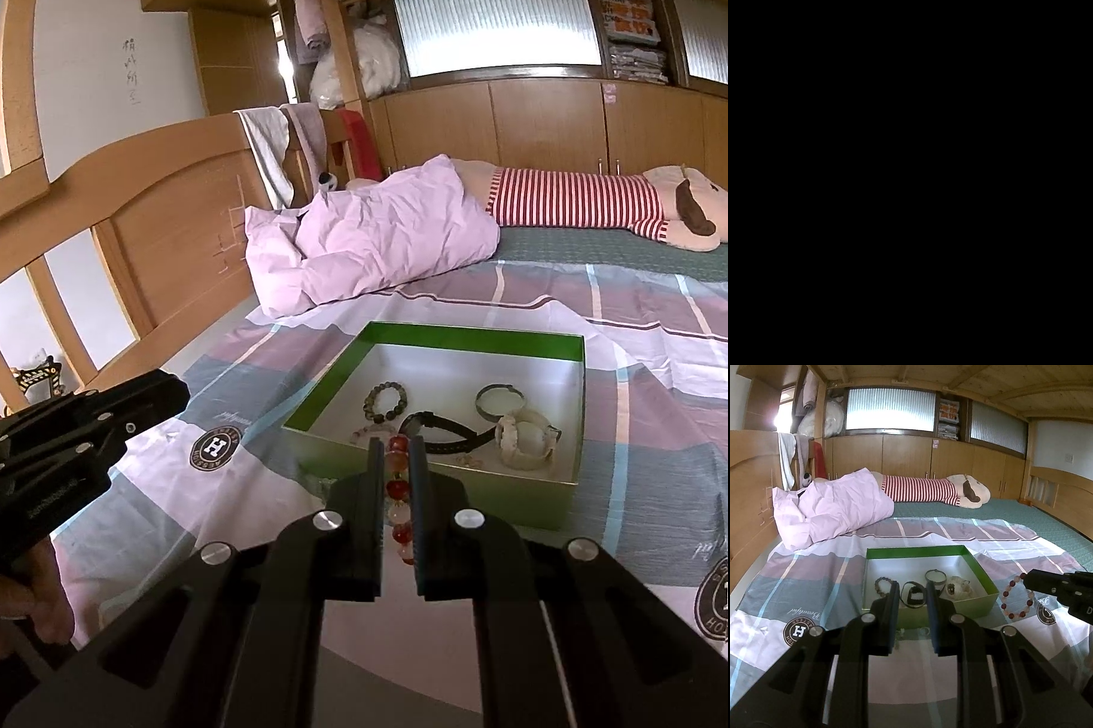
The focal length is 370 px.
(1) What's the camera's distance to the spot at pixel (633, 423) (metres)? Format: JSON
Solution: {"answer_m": 0.317}
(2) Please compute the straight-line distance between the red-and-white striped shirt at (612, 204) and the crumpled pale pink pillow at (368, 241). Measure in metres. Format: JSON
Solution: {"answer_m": 0.694}
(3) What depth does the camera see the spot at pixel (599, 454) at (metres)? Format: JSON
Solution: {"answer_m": 0.307}
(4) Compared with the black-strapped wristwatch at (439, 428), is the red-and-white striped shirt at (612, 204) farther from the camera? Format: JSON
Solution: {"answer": true}
